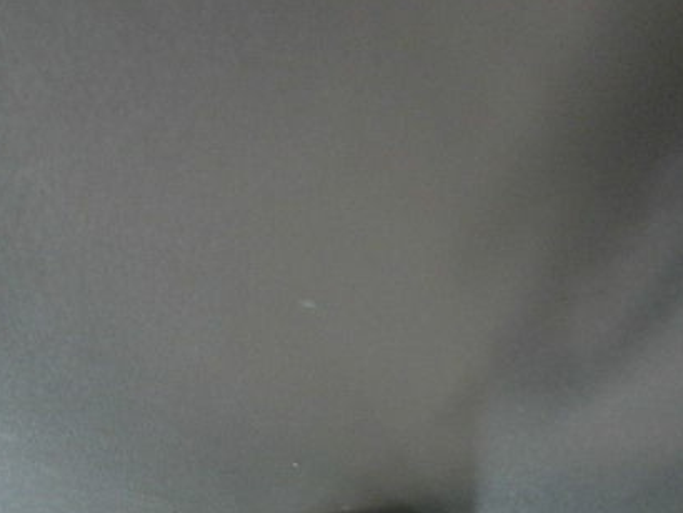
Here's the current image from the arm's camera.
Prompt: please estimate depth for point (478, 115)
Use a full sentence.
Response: Along the camera's viewing axis, point (478, 115) is 9.6 cm out.

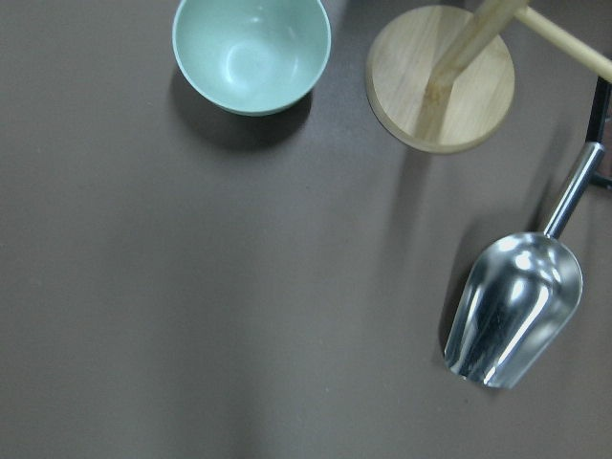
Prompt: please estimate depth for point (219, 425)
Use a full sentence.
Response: Along the camera's viewing axis, point (219, 425) is 39.5 cm out.

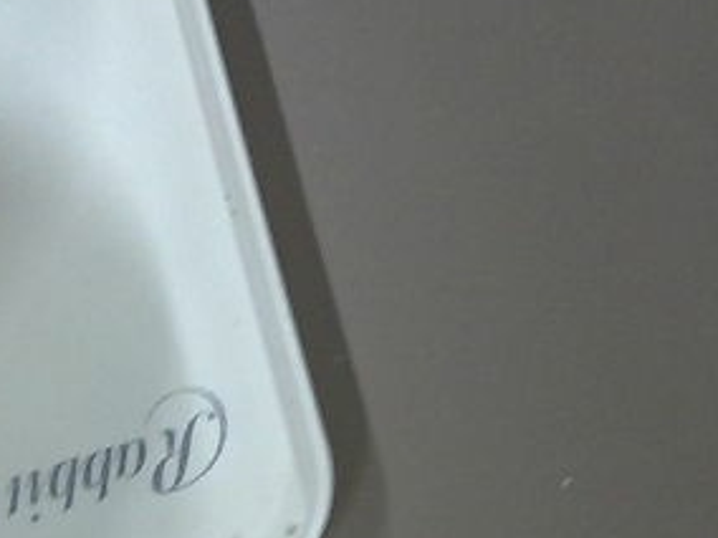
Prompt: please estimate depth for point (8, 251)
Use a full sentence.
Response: Along the camera's viewing axis, point (8, 251) is 35.1 cm out.

